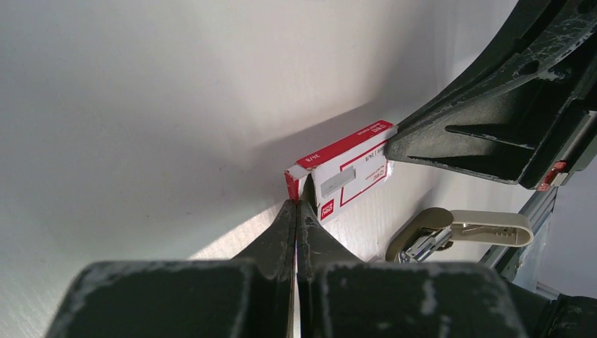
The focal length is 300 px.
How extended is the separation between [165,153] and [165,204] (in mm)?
21

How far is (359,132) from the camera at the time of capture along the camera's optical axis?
0.560ft

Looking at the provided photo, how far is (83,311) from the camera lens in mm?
31

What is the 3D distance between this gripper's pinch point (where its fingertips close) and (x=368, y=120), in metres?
0.075

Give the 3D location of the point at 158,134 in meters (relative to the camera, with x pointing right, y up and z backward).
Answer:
(-0.053, 0.014, -0.113)

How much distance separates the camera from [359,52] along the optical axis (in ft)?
0.550

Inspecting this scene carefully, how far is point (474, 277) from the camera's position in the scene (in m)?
0.033

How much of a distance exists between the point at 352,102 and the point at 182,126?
0.096 meters

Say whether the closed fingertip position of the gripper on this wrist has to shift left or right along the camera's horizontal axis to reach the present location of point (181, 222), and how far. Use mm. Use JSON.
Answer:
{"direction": "left", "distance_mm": 48}

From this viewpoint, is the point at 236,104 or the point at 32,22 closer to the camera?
the point at 32,22

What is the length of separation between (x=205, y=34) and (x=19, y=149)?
2.78 inches

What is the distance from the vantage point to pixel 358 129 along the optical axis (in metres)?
0.182

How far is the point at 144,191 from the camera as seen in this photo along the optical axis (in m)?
0.114

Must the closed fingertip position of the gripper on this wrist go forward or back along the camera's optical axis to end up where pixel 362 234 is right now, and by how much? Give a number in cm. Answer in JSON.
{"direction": "forward", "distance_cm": 6.2}

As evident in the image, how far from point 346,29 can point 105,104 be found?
118 millimetres

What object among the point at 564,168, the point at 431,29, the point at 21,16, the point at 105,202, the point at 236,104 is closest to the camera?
the point at 21,16

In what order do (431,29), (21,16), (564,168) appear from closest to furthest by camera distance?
(21,16) < (564,168) < (431,29)

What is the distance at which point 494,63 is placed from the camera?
0.162 meters

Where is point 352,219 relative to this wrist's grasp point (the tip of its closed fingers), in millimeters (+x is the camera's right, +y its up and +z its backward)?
(36, -14, -50)

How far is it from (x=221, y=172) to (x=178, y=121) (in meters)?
0.029

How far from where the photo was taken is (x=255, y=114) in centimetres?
13.6

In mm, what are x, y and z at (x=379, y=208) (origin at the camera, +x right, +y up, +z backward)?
(55, -26, -216)

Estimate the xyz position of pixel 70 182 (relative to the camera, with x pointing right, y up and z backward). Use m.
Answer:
(-0.076, -0.004, -0.099)

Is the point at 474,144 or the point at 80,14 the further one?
the point at 474,144

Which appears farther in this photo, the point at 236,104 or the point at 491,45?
the point at 491,45

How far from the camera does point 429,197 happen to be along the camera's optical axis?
0.859ft

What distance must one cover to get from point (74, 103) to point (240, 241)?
3.44 inches
